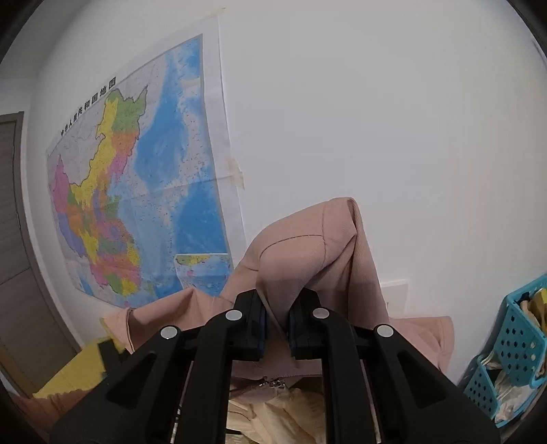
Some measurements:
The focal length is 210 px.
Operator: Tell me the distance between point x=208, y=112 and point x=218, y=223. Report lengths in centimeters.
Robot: 18.9 cm.
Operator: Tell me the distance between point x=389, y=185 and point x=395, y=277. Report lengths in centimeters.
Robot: 14.8 cm.
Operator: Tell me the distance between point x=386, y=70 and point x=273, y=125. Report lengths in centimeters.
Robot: 20.7 cm.
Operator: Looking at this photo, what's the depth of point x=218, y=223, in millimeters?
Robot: 346 mm.
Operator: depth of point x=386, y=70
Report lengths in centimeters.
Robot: 22.5 cm.
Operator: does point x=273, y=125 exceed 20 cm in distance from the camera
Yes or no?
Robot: Yes.
